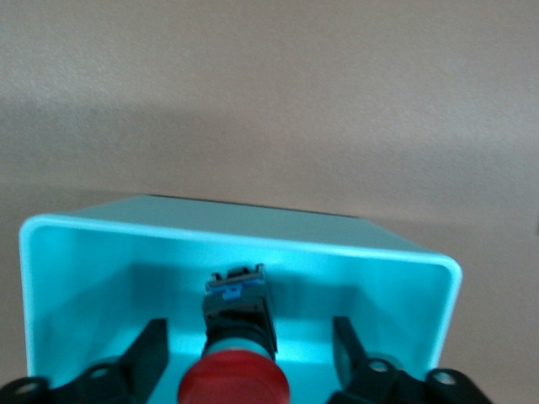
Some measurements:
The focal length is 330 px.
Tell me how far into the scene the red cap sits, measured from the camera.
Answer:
4.2 in
